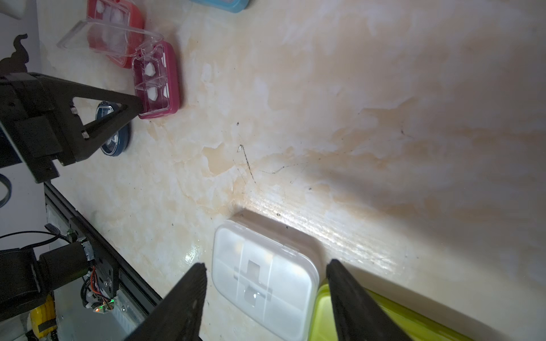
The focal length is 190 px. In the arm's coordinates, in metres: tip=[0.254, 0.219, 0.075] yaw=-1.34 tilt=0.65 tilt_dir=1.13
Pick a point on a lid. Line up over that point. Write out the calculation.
Lid: pixel (264, 276)
Where the gripper would land: (311, 228)
Offset right in the picture: about -0.032 m
Offset up in the picture: about -0.039 m
Picture right, in the arm's axes = (cos(yaw), sin(yaw)) = (cos(-1.34), sin(-1.34)) = (0.229, -0.973)
Picture up, in the arm's axes = (-sin(yaw), cos(yaw)) = (0.973, 0.229)
Move = offset right * picture right + offset up * picture up = -0.032 * (0.229, -0.973) + (-0.039) * (0.973, 0.229) = (-0.045, 0.022) m
Goal = tip + move = (0.254, 0.219) + (-0.045, 0.022) = (0.209, 0.241) m
Distance to move = sqrt((-0.045)^2 + 0.022^2) = 0.050 m
Lined up before the move (within 0.02 m)? 0.050 >= 0.02, so no
